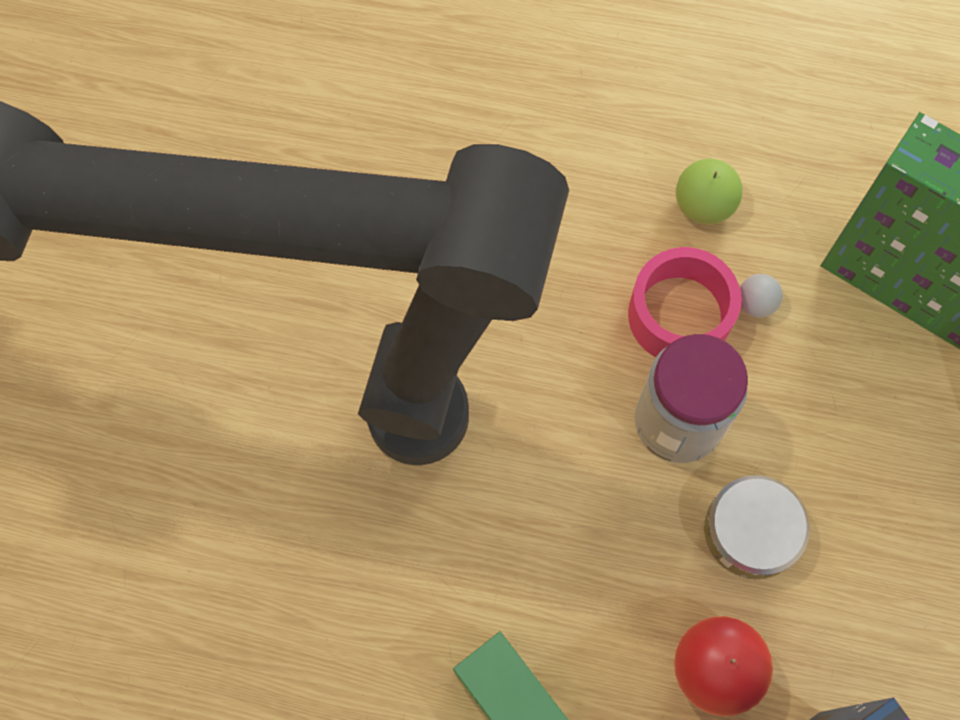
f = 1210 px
Q: What's the distance to the ball at <761, 295> from the camera position in cm? Just the number.
A: 108.3
Q: What depth does the camera see point <516, 297> at in cm? Just the number.
A: 65.7
Q: What is the distance between the camera and the can at <756, 527> in cm? Just the number.
A: 101.8
Q: So how far away from us is the jar at <691, 398> in this picture in cm? Just the number.
A: 95.8
